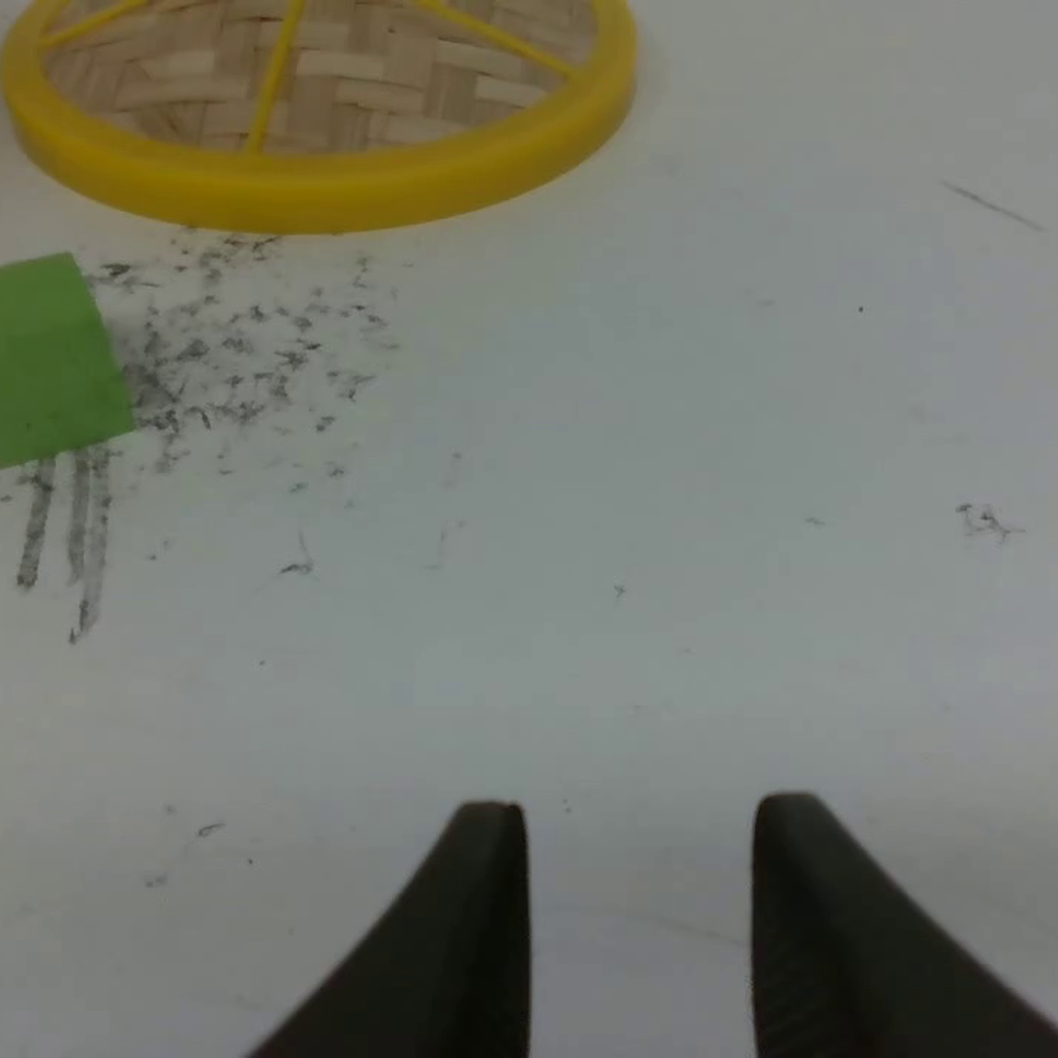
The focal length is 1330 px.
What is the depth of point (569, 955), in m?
0.23
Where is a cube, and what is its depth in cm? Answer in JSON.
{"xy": [30, 357], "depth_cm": 31.2}
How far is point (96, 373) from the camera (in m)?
0.32
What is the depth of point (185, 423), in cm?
33.9
